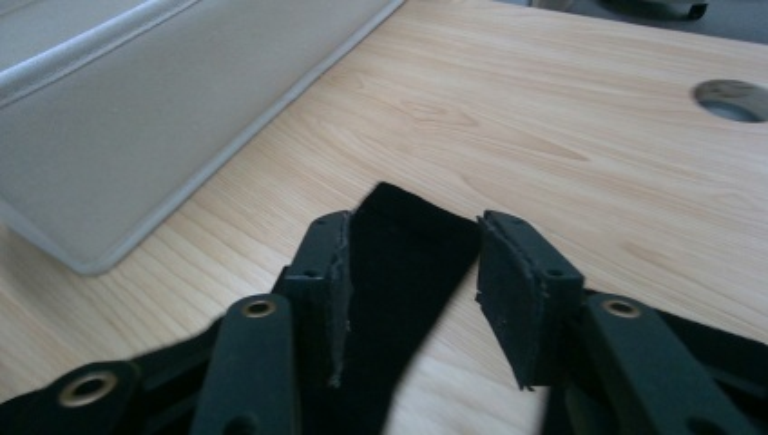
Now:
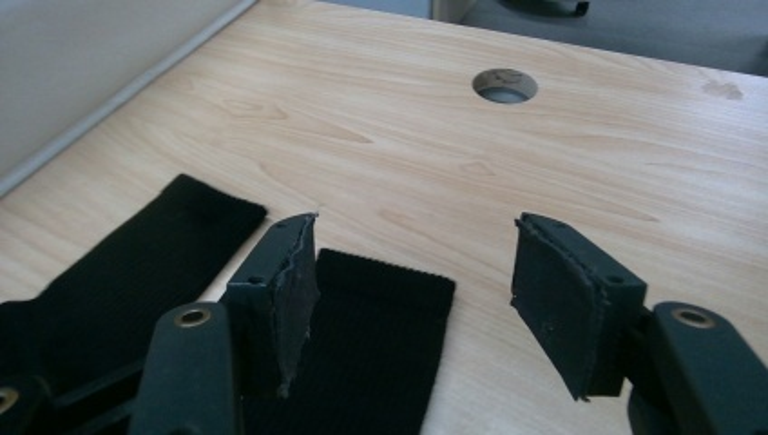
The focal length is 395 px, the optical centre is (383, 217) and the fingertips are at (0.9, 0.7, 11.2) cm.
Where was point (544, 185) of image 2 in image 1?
out of view
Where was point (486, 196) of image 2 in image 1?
[758, 236]
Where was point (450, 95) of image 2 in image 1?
[667, 109]
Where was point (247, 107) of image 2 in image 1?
[429, 111]
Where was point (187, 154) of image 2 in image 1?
[375, 159]
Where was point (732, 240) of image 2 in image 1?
out of view
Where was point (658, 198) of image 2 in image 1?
out of view
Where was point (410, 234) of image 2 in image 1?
[673, 278]
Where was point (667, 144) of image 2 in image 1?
out of view
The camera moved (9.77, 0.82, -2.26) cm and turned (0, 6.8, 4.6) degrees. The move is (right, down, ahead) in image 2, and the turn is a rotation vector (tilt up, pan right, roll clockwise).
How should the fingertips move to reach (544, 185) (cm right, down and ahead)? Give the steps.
Same point in image 1: out of view, so can't triangulate
Depth ≈ 23.4 cm
Right of the camera = (x − centre x) × depth / focal length = (544 − 383) × 23.4 / 395 = 9.5 cm
Down from the camera = (y − centre y) × depth / focal length = (185 − 217) × 23.4 / 395 = -1.9 cm
Offset = (right, down, depth) − fingertips = (9.5, -1.9, 23.4) − (0.9, 0.7, 11.2) = (8.6, -2.6, 12.2) cm
Would closing now pinch that exact spot? no
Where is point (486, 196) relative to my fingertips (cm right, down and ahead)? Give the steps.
Same point in image 1: (758, 236)
Lens distortion: small
Corrected for the turn = (758, 236) rotated by (0, -6.8, -4.6) degrees = (678, 209)
Shift in x = 678 − 486 = 192 px
Pixels from centre = 678 − 383 = 295 px
Depth = (focal length × move right − pixels from centre × move ahead) / shift = (395 × 9.77 − 295 × (-2.26)) / 192 = (3859.15 − (-666.7)) / 192 = 4525.85 / 192 = 23.6 cm
Right of the camera = (x − centre x) × depth / focal length = (486 − 383) × 23.6 / 395 = 6.2 cm
Down from the camera = (y − centre y) × depth / focal length = (196 − 217) × 23.6 / 395 = -1.3 cm
Offset = (right, down, depth) − fingertips = (6.2, -1.3, 23.6) − (0.9, 0.7, 11.2) = (5.3, -2.0, 12.4) cm
Would closing now pinch that exact spot? no
